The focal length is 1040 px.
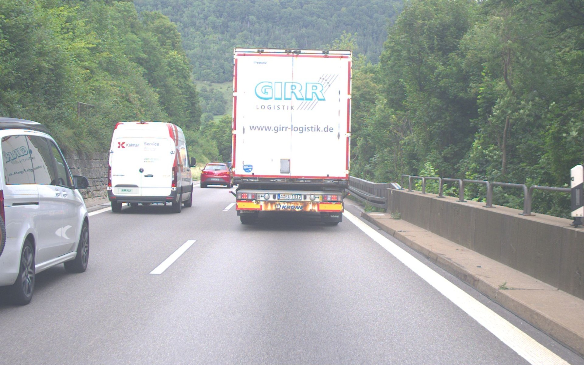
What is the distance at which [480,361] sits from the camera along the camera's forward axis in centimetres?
811

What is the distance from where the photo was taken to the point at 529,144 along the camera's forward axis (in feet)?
115

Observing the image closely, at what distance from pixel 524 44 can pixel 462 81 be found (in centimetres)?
1102

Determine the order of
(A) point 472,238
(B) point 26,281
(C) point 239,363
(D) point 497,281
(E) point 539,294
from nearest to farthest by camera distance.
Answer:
(C) point 239,363, (B) point 26,281, (E) point 539,294, (D) point 497,281, (A) point 472,238

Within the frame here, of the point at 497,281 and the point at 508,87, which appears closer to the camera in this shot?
the point at 497,281

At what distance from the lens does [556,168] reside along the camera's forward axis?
31.6 meters

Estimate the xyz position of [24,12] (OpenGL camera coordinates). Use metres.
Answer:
(-7.08, 4.39, -27.75)

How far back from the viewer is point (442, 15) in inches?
2003

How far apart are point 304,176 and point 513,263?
8.01 m

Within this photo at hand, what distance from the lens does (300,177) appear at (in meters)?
21.8

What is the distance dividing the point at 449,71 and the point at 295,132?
2683 cm

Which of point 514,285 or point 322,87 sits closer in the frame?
point 514,285

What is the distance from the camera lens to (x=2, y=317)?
9535 millimetres

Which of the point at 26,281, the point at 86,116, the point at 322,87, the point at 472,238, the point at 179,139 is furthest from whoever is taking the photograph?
the point at 86,116

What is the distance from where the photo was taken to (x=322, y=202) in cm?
2201

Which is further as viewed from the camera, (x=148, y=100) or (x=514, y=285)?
(x=148, y=100)

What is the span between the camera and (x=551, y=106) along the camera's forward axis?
115ft

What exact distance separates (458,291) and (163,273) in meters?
4.03

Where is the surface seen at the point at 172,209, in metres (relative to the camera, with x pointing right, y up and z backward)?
(-3.53, -0.90, -31.13)

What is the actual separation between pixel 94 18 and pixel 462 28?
57.8 ft

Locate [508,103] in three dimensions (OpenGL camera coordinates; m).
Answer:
(7.42, 2.56, -35.44)

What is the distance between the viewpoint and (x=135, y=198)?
28.0 metres

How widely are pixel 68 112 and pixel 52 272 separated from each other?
19.4m
